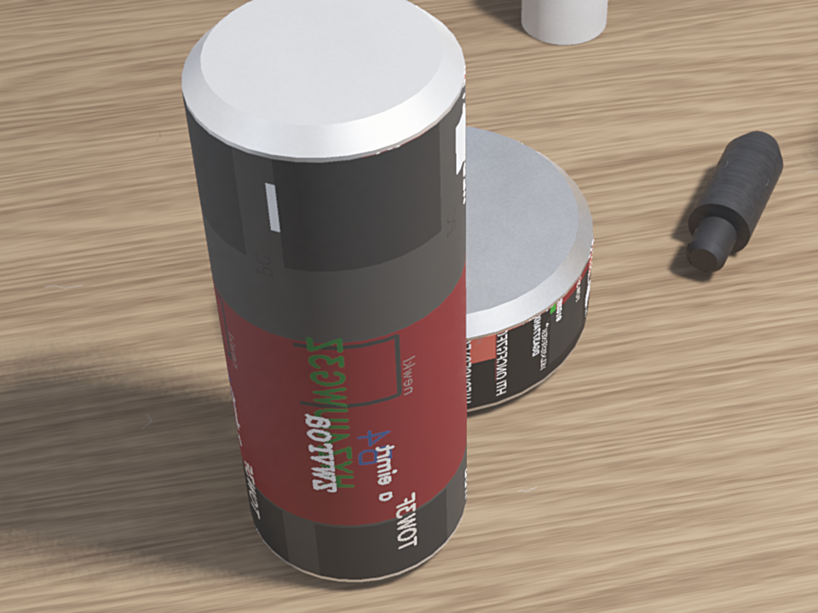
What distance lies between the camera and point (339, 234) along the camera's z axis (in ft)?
0.923

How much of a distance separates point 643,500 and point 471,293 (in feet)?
0.216

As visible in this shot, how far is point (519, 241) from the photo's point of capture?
393mm

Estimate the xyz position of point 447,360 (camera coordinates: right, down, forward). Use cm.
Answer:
(0.8, 1.1, 32.2)

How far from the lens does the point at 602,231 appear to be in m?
0.447

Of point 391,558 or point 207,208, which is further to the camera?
point 391,558

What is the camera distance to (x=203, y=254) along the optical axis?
44.5 centimetres

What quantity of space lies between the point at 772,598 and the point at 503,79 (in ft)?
0.693

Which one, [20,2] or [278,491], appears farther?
[20,2]

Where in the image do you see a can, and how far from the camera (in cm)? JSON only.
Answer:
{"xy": [339, 272], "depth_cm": 28.8}

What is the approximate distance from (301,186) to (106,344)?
163mm

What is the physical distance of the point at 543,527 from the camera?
371 millimetres

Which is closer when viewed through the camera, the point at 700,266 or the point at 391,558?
the point at 391,558

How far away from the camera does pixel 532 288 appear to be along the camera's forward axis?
38.1cm

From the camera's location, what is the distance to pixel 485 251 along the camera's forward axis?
391 mm

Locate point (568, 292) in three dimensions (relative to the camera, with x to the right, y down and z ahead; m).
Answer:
(0.040, -0.004, 0.387)

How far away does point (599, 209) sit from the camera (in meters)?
0.454

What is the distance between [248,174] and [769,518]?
0.168 meters
